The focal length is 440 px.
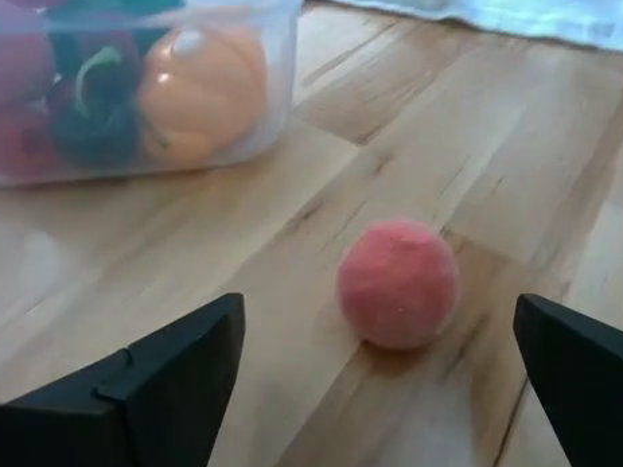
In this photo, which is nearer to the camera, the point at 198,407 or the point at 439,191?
the point at 198,407

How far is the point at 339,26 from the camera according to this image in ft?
0.779

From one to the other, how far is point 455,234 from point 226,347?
0.274ft

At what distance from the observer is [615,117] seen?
186mm

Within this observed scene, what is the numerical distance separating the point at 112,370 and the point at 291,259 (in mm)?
72

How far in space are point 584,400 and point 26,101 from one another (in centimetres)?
16.4

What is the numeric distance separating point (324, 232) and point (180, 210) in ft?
0.158

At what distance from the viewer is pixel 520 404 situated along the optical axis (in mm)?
104

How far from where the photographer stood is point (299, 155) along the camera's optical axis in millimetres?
167

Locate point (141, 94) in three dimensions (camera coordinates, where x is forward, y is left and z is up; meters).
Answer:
(0.142, 0.053, 0.043)

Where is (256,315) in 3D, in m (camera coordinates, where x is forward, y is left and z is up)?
(0.122, 0.015, -0.023)

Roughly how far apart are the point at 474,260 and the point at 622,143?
0.102 meters

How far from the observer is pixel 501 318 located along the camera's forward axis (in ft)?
0.392

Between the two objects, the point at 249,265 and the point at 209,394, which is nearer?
the point at 209,394

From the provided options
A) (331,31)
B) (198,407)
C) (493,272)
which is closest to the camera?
(198,407)

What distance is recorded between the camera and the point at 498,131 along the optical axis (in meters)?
0.178

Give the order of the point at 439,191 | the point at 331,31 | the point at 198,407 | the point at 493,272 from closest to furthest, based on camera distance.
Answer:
the point at 198,407
the point at 493,272
the point at 439,191
the point at 331,31

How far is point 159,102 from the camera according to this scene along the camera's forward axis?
14.2cm

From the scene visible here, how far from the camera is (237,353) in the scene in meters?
0.102

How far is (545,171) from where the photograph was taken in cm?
16.1

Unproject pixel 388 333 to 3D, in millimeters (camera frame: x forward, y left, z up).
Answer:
(105, -19, -24)

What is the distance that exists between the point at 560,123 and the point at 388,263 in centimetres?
13.1

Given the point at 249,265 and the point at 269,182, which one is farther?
the point at 269,182
